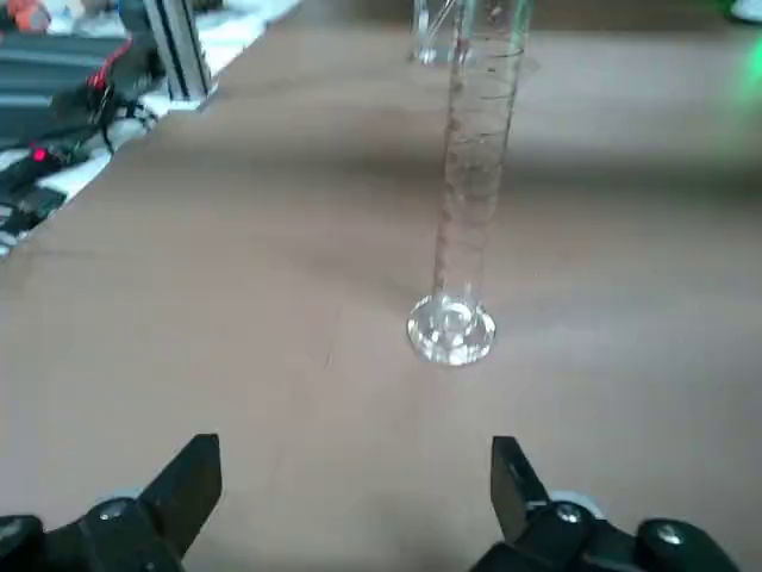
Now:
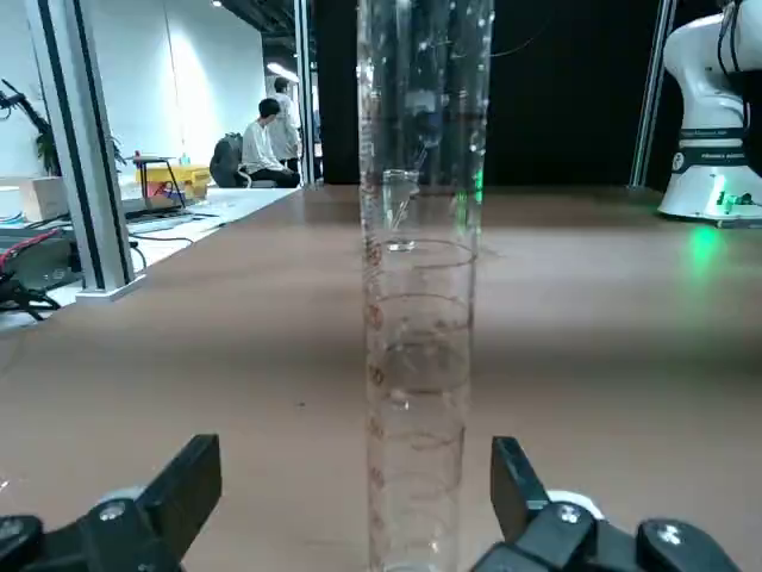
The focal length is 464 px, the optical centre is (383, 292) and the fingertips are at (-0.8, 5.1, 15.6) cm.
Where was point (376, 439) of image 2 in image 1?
[445, 223]
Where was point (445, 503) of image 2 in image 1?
[477, 256]
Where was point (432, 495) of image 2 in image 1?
[470, 251]
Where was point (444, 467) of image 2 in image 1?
[479, 236]
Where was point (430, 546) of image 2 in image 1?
[464, 285]
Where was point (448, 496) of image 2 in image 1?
[479, 252]
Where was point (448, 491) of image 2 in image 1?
[479, 250]
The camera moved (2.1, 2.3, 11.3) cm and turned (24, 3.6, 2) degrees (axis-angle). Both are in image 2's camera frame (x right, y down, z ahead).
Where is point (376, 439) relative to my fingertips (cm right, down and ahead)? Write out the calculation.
In image 1: (445, 223)
Lens distortion: small
Without the rotation = (445, 223) rotated by (-24, -3.6, -2) degrees = (417, 419)
Shift in x = 417 − 376 = 41 px
Pixels from centre = 417 − 383 = 34 px
Depth = (focal length × move right − pixels from centre × move ahead) ÷ shift = (464 × 2.1 − 34 × 11.3) ÷ 41 = (974.4 − 384.2) ÷ 41 = 590.2 ÷ 41 = 14.4 cm
Right of the camera = (x − centre x) × depth ÷ focal length = (376 − 383) × 14.4 ÷ 464 = -0.2 cm
Down from the camera = (y − centre y) × depth ÷ focal length = (439 − 292) × 14.4 ÷ 464 = 4.6 cm
From the fingertips = (right, down, depth) − fingertips = (-0.2, 4.6, 14.4) − (-0.8, 5.1, 15.6) = (0.6, -0.5, -1.2) cm
Would the fingertips close on that exact spot? yes
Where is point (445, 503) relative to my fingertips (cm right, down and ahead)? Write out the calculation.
In image 1: (477, 256)
Lens distortion: small
Without the rotation = (477, 256) rotated by (-24, -3.6, -2) degrees = (453, 453)
Shift in y = 453 − 503 = -50 px
Pixels from centre = 453 − 292 = 161 px
Depth = (focal length × move down − pixels from centre × move ahead) ÷ shift = (464 × 2.3 − 161 × 11.3) ÷ (-50) = (1067.2 − 1819.3) ÷ (-50) = -752.1 ÷ (-50) = 15.0 cm
Right of the camera = (x − centre x) × depth ÷ focal length = (445 − 383) × 15.0 ÷ 464 = 2.0 cm
Down from the camera = (y − centre y) × depth ÷ focal length = (503 − 292) × 15.0 ÷ 464 = 6.8 cm
From the fingertips = (right, down, depth) − fingertips = (2.0, 6.8, 15.0) − (-0.8, 5.1, 15.6) = (2.8, 1.7, -0.6) cm
Would the fingertips close on that exact spot? maybe
